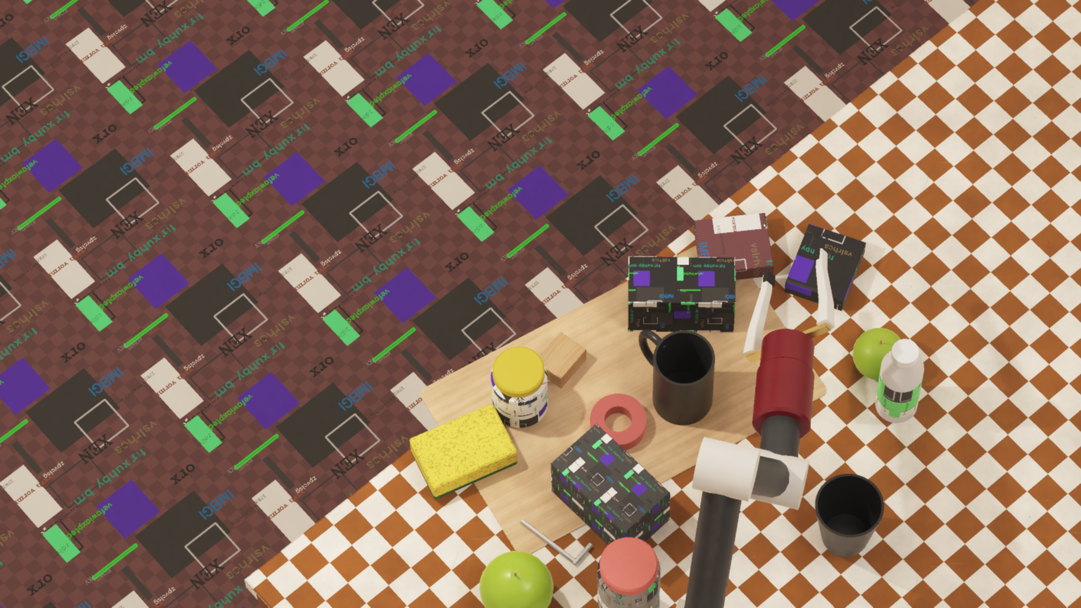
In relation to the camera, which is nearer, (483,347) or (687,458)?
(687,458)

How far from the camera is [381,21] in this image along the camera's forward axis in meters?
5.347

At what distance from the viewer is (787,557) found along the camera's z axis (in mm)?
4024

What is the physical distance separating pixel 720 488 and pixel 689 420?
17.35 inches

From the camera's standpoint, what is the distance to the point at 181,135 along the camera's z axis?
526.8 cm

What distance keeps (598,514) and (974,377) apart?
0.483m

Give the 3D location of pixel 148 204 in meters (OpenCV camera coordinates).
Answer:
(-0.574, -0.145, 5.218)

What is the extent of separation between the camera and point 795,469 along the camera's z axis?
3810 millimetres

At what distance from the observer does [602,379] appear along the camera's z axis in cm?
412.4

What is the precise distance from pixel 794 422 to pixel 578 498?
11.20 inches

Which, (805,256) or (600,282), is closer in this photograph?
(805,256)

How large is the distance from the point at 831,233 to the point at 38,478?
139.4 cm

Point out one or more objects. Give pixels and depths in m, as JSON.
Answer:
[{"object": "bottle", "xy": [899, 382], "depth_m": 4.001}]

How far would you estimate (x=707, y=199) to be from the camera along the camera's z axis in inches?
204.88

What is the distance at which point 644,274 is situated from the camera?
13.436 feet

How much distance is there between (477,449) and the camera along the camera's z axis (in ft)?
13.285

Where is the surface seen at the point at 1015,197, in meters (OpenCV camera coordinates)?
(0.563, -0.126, 4.220)
